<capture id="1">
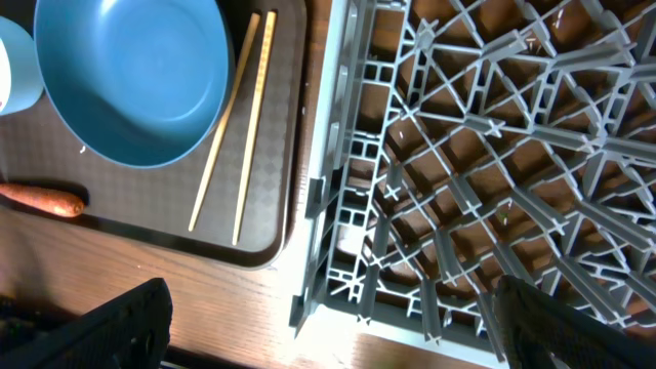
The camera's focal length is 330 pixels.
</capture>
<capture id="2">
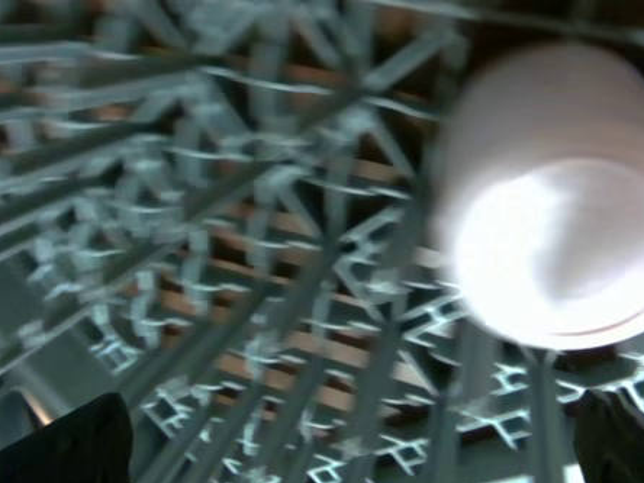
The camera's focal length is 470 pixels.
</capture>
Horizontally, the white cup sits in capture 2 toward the right.
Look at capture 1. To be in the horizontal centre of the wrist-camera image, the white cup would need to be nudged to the right.
